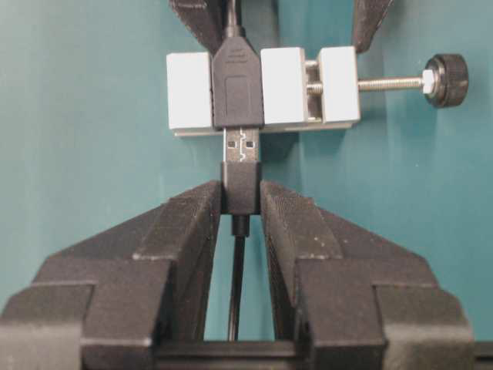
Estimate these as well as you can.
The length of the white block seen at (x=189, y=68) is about 2.4 cm.
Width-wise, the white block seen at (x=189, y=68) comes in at 1.4 cm.
